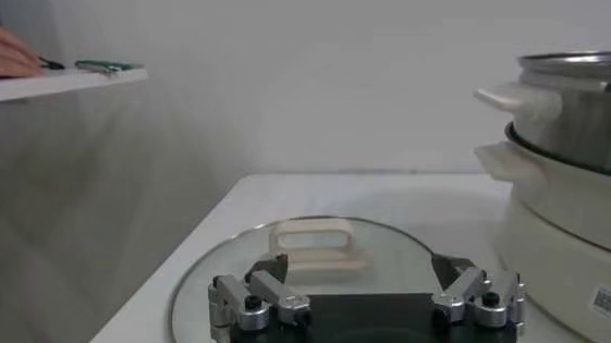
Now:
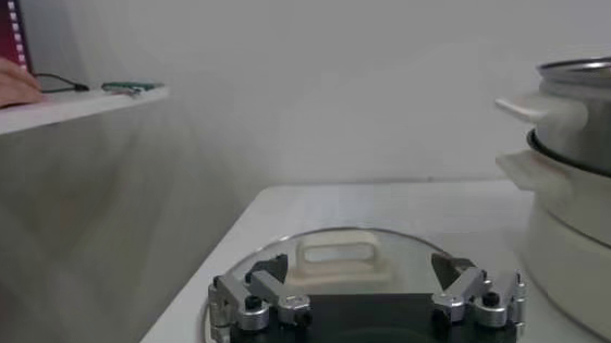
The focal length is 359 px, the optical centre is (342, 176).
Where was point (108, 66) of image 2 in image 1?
[85, 45]
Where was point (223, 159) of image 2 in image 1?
[204, 145]
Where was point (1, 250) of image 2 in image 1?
out of view
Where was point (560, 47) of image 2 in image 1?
[545, 43]
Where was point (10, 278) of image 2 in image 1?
out of view
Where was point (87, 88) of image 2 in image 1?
[62, 67]
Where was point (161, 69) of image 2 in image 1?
[141, 49]
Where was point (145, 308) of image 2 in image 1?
[121, 295]
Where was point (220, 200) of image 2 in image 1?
[200, 187]
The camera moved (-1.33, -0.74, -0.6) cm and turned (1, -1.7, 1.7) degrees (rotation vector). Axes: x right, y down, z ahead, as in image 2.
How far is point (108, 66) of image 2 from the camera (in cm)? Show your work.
In image 1: (85, 45)
Lens distortion: small
With the camera's turn undone = (85, 45) rotated by (-1, 1.7, -1.7) degrees = (99, 62)
Disparity in x = 99 - 108 = -9 px, too small to triangulate
Depth ≈ 66.9 cm
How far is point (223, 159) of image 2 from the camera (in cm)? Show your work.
In image 1: (204, 145)
Lens distortion: small
With the camera's turn undone = (204, 145) rotated by (-1, 1.7, -1.7) degrees = (216, 156)
Disparity in x = 216 - 223 = -7 px, too small to triangulate
Depth ≈ 71.2 cm
